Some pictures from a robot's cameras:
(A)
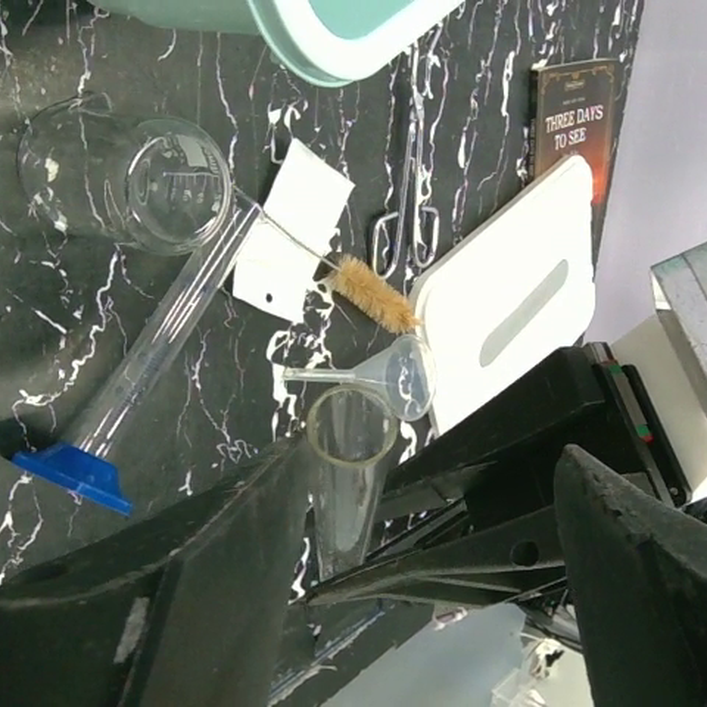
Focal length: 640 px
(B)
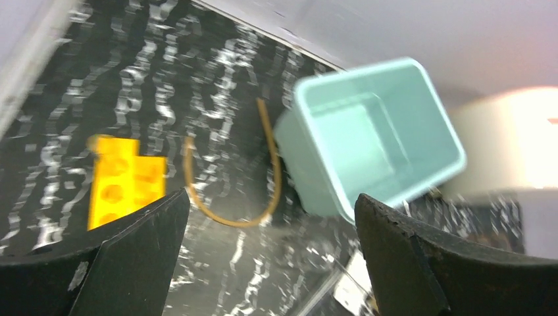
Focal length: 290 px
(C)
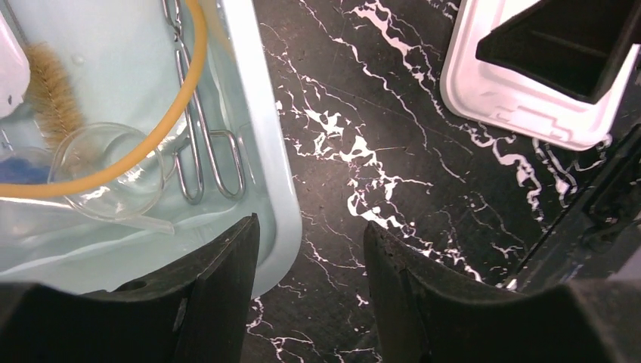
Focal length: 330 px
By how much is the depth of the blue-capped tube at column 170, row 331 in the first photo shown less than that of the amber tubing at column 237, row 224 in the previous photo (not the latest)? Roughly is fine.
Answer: 12 cm
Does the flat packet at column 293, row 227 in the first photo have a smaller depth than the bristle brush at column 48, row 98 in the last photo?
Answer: No
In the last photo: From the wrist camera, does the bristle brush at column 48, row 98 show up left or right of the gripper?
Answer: Left
